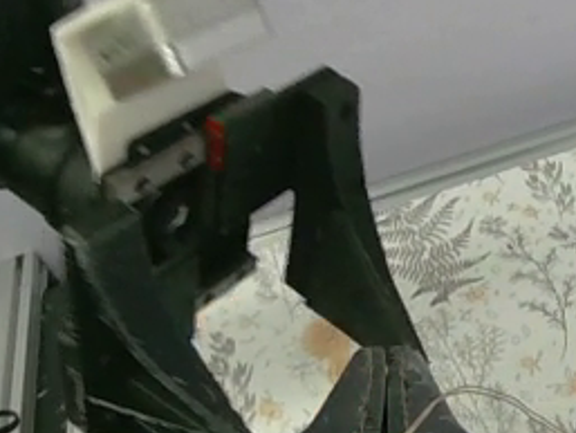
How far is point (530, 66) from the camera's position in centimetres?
80.0

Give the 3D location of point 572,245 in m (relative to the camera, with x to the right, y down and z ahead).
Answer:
(0.232, 0.023, 0.695)

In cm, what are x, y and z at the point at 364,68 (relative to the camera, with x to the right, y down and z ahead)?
(6.9, -13.0, 78.1)

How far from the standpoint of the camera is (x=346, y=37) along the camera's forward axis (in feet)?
2.485

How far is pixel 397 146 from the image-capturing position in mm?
839

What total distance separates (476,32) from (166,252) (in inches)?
20.64

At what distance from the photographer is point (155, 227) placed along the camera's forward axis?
1.041 feet

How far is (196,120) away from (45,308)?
590mm

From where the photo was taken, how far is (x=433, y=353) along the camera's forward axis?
667 millimetres

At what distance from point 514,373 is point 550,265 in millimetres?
104

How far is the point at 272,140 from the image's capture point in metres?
0.324

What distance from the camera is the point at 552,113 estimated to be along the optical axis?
84.1 cm

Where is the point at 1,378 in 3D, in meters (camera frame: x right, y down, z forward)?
(-0.246, 0.140, 0.785)

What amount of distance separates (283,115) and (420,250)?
43.9 centimetres

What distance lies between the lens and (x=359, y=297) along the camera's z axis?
353mm

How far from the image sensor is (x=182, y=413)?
0.297 metres
